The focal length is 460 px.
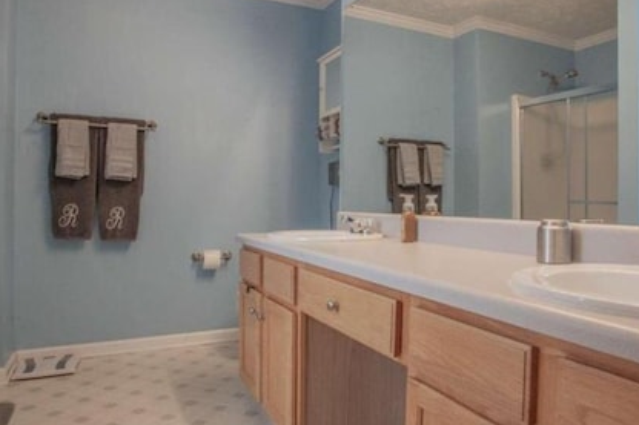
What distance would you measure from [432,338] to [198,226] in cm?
242

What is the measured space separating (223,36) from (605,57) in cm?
249

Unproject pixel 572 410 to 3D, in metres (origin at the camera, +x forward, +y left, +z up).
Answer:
(0.59, -0.33, -0.26)

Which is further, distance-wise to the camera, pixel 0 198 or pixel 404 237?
pixel 0 198

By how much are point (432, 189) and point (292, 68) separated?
1.86 metres

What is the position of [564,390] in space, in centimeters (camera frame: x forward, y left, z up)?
(60, -33, -24)

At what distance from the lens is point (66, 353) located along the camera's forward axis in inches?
108

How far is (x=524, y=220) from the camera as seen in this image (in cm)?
134

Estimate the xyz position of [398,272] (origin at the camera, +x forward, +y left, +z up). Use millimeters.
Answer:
(954, -166, -125)

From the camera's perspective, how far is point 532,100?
136 centimetres

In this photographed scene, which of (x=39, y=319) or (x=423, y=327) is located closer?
(x=423, y=327)

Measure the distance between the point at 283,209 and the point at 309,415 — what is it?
1.89 metres

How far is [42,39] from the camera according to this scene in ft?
8.86

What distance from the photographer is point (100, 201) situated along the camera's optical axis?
9.09 feet

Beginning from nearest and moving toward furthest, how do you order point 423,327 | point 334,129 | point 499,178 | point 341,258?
1. point 423,327
2. point 341,258
3. point 499,178
4. point 334,129

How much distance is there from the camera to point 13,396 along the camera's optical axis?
225 cm

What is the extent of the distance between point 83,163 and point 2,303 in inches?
32.0

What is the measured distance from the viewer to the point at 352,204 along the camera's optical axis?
2.31m

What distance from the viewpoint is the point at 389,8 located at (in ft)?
6.52

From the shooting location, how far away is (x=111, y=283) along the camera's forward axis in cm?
286

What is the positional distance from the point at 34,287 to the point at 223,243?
1.06m

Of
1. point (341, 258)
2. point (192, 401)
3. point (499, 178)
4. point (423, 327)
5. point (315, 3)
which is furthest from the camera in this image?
point (315, 3)

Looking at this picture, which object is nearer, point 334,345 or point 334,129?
point 334,345
